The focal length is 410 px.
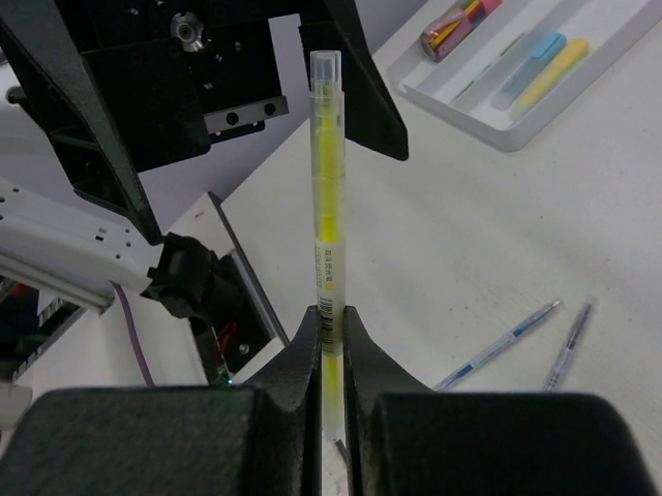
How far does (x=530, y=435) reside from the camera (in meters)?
0.032

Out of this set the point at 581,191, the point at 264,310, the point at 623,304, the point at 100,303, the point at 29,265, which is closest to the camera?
the point at 623,304

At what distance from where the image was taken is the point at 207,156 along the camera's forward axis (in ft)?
2.454

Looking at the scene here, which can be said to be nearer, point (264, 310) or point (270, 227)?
point (264, 310)

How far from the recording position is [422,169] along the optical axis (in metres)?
0.537

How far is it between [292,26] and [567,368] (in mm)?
649

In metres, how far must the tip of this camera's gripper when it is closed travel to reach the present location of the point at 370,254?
0.368

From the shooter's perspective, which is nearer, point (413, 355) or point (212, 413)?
point (212, 413)

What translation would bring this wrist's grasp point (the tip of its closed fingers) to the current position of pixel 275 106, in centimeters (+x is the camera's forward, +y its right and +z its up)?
(5.8, -3.1, 9.3)

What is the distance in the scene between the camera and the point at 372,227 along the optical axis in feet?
1.752

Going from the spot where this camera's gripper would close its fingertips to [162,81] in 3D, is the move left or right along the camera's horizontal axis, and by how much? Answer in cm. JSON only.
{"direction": "left", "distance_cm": 7.2}

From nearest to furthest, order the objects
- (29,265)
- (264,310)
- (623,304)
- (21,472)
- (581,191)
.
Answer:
(21,472), (623,304), (581,191), (264,310), (29,265)

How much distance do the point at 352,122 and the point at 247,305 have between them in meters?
0.445

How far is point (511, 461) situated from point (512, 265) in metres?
0.414

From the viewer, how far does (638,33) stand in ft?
1.478

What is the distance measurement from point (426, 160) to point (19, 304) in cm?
136.5

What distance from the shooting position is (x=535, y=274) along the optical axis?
0.394 meters

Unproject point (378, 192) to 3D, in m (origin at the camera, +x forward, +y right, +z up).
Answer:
(0.560, 0.053, 0.085)

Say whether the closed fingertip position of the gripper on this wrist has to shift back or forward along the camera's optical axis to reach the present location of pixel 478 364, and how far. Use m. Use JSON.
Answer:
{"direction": "forward", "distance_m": 0.229}

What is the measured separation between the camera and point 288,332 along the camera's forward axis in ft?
1.735

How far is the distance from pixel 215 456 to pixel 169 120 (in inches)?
6.88

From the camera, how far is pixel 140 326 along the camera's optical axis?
27.96 inches

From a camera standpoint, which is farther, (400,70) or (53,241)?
(400,70)

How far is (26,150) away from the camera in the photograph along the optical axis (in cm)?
31.7

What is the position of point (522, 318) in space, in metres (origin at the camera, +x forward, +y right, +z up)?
(0.381, 0.173, -0.061)

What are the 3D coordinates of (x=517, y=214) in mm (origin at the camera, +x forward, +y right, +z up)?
(433, 191, 43)

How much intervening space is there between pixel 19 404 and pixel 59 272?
0.290 m
